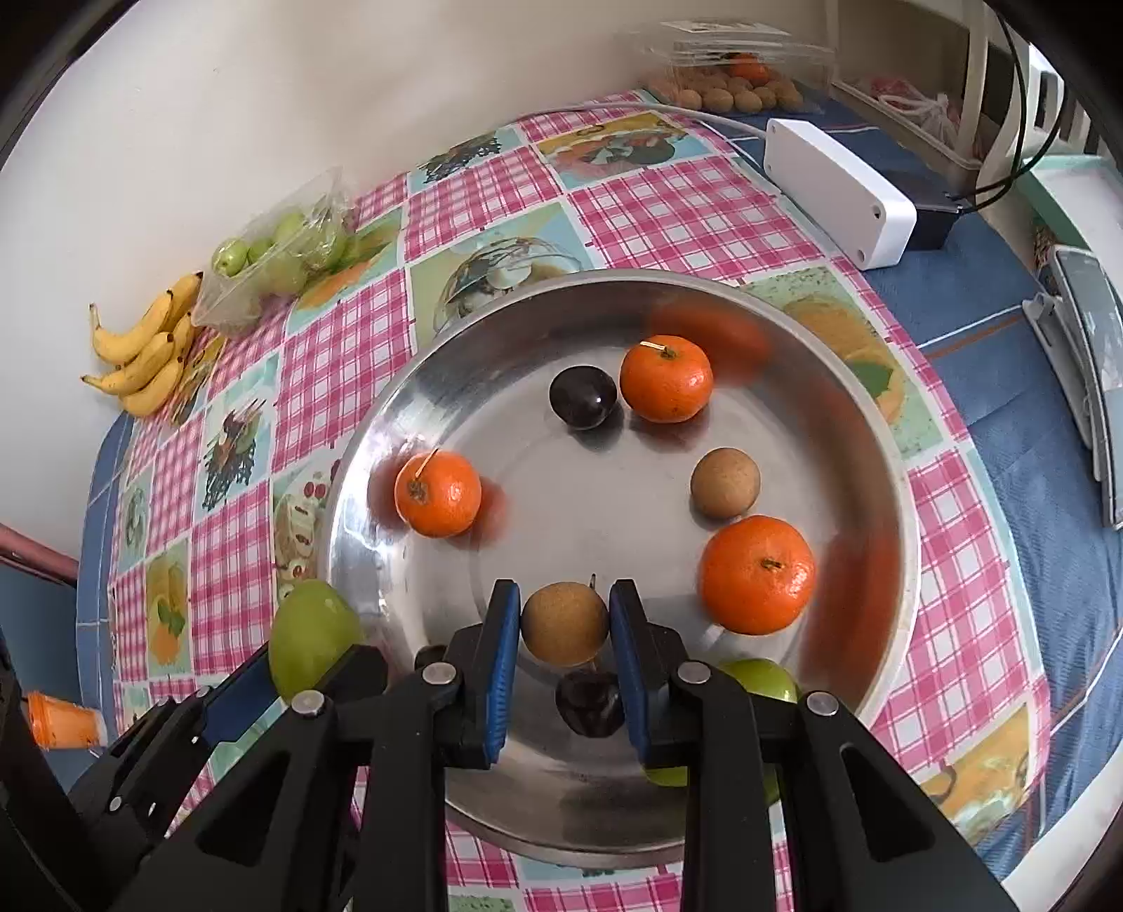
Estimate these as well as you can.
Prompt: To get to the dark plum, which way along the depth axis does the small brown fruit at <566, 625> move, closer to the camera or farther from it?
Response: Farther

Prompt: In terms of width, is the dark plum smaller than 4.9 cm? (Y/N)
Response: Y

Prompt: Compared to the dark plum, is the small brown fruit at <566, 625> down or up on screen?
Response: Down

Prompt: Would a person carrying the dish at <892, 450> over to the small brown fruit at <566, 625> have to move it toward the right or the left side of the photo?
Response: Left

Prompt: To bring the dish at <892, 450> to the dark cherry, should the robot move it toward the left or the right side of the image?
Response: Left

